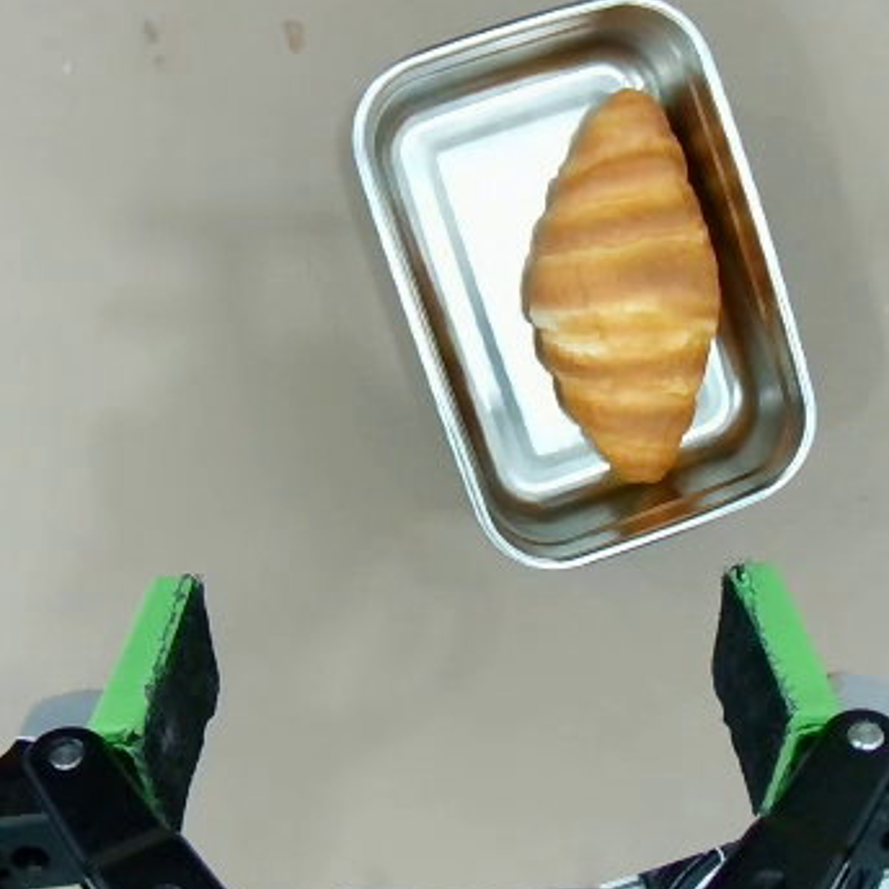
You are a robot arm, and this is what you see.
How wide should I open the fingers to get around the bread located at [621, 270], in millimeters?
68 millimeters
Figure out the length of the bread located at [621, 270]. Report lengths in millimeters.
126 millimeters
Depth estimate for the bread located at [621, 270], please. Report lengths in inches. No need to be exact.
13 inches
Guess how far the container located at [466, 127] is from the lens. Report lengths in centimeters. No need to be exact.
36 centimeters
